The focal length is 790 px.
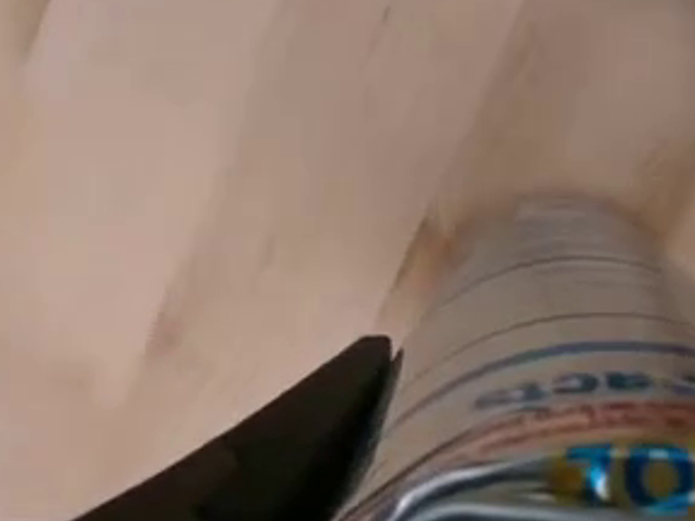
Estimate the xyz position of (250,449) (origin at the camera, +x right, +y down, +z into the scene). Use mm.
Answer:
(-8, 17, 76)

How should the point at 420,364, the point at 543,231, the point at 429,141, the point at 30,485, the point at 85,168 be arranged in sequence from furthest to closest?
the point at 30,485 → the point at 85,168 → the point at 429,141 → the point at 543,231 → the point at 420,364

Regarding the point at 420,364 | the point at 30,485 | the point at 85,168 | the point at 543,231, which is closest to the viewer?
the point at 420,364

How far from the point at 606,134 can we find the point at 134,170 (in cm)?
10.5

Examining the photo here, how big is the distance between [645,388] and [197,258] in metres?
0.137

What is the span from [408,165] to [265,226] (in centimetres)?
3.5

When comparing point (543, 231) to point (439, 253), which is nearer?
point (543, 231)

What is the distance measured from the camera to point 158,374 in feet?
0.644

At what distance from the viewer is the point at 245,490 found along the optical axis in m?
0.068

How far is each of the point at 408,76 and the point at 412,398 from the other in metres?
0.103

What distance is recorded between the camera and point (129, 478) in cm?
20.4

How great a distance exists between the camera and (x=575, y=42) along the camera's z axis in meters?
0.157

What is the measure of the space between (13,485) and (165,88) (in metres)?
0.105

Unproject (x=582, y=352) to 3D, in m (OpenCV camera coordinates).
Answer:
(0.023, 0.009, 0.074)

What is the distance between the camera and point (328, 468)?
75 millimetres

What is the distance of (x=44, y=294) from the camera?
0.653ft

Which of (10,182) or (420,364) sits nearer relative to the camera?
(420,364)

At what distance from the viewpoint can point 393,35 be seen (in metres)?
0.166

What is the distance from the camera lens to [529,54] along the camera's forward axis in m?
0.160

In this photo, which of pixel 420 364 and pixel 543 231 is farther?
pixel 543 231

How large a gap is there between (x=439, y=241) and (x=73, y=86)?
0.287 ft

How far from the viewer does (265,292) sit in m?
0.186

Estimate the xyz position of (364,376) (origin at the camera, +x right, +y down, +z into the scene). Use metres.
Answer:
(0.002, 0.013, 0.092)
